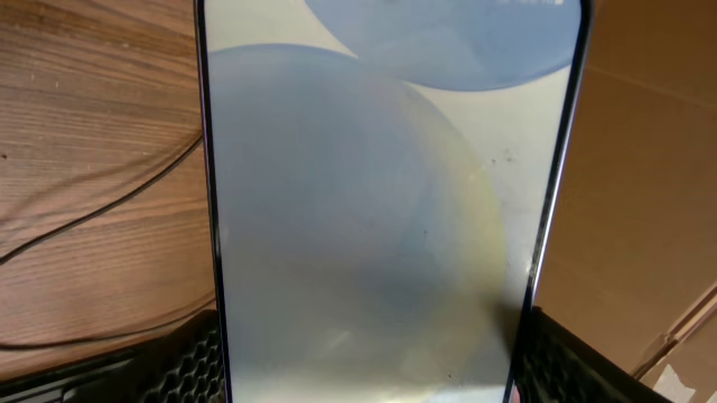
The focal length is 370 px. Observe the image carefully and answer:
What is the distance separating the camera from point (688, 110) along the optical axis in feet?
2.15

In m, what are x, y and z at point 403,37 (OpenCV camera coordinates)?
(0.009, -0.032, 0.070)

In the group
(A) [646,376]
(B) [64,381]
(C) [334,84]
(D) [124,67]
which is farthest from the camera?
(A) [646,376]

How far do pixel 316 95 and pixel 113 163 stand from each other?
31.0 centimetres

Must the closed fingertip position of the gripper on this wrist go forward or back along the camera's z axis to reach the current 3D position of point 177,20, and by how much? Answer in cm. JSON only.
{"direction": "forward", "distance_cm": 18.6}

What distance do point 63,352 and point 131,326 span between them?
0.06m

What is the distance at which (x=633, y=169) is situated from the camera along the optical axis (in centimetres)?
71.0

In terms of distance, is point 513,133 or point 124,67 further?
point 124,67

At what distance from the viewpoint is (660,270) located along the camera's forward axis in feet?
2.25

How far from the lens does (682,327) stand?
66.7 centimetres

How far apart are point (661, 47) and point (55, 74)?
914 millimetres

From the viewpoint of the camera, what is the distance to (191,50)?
0.30m

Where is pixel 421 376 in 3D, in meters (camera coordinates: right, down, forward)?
(0.016, 0.046, 0.095)

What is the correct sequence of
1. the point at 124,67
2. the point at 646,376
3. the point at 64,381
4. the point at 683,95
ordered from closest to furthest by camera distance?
the point at 124,67 → the point at 64,381 → the point at 683,95 → the point at 646,376

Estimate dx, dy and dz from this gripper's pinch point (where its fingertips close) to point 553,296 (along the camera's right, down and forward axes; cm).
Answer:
(44.1, 17.9, 72.4)

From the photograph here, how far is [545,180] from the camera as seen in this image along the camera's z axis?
80mm

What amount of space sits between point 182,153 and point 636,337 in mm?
868

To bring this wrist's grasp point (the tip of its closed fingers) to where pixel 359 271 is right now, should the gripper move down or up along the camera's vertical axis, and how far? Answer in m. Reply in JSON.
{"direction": "up", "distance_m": 0.017}

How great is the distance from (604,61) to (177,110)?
813 millimetres

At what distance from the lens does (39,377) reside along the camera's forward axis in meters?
0.37

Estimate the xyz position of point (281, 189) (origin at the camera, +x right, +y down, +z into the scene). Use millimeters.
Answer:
(-17, -3, 79)

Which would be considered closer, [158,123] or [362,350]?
[362,350]

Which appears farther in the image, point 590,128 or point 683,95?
point 590,128

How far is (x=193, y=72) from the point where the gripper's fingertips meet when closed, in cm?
29.5

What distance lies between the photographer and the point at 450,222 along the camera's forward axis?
0.08m

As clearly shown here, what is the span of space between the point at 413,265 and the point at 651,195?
818mm

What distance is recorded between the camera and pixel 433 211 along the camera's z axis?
81mm
